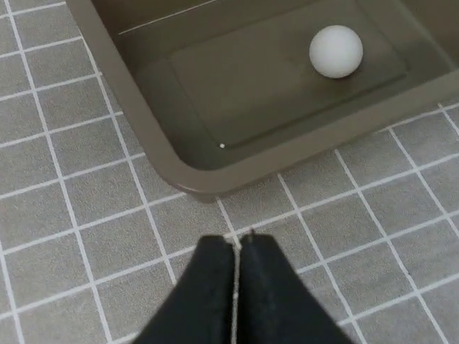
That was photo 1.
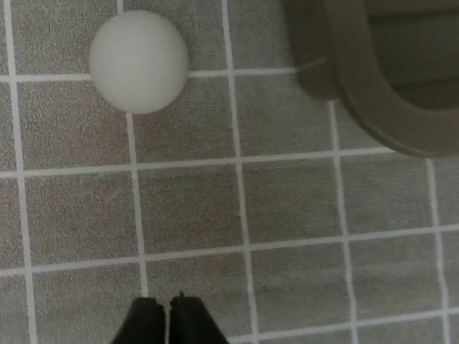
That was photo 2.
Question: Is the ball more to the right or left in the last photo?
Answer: Left

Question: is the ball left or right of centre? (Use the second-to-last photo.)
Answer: Right

